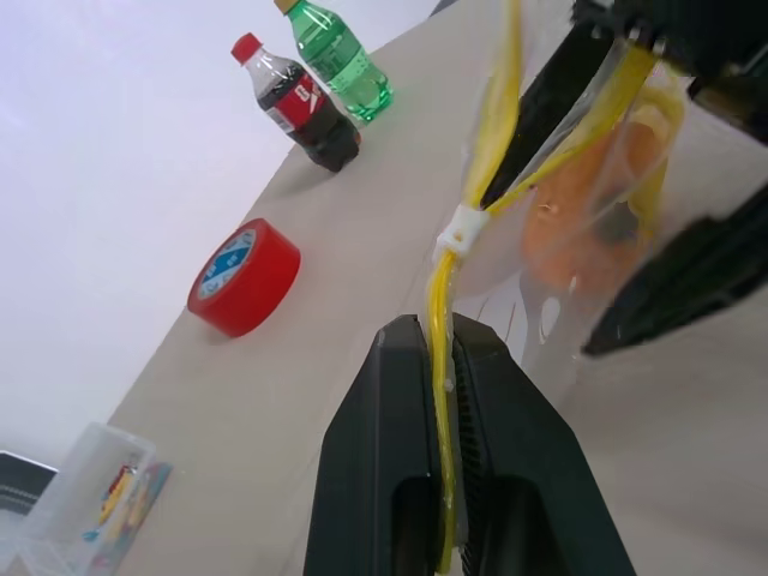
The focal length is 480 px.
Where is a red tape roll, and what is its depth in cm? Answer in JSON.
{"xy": [249, 275], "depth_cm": 39.7}
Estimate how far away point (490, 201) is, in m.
0.090
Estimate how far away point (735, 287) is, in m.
0.107
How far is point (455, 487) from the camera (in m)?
0.064
